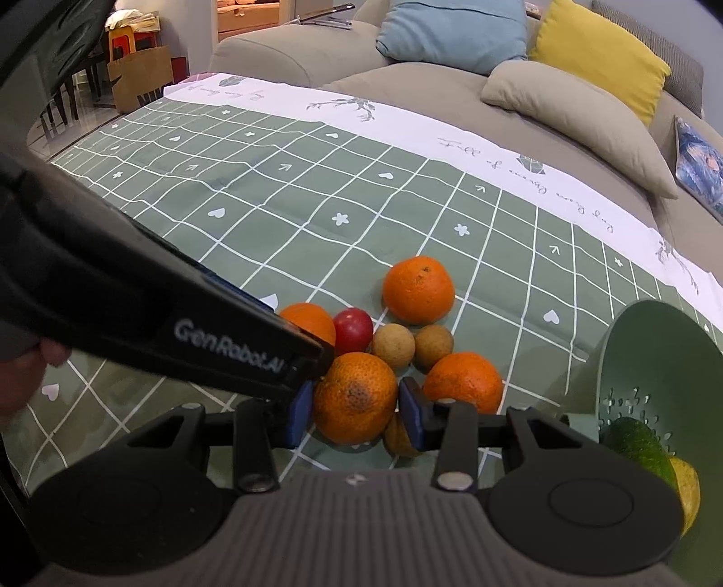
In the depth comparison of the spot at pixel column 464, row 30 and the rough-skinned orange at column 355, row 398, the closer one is the rough-skinned orange at column 355, row 398.
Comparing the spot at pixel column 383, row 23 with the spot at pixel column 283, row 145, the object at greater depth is the spot at pixel column 383, row 23.
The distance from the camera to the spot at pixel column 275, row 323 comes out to 7.5 cm.
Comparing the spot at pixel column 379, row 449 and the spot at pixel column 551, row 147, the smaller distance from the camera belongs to the spot at pixel column 379, row 449.
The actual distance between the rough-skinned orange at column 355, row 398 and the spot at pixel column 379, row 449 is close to 6.1 cm.
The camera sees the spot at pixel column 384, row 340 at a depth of 18.9 cm.
